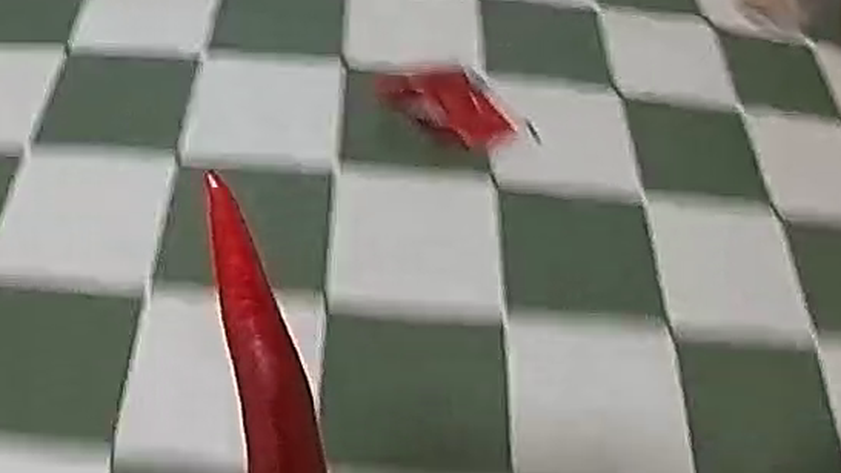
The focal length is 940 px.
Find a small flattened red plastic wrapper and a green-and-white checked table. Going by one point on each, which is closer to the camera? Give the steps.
Small flattened red plastic wrapper: at (443, 108), depth ≈ 46.2 cm
Green-and-white checked table: at (2, 361), depth ≈ 36.7 cm
Comparison: 36.7 < 46.2
Closer to the camera: green-and-white checked table
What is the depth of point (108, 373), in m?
0.366
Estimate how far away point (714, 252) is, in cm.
41.6
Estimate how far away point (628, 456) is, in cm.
34.9
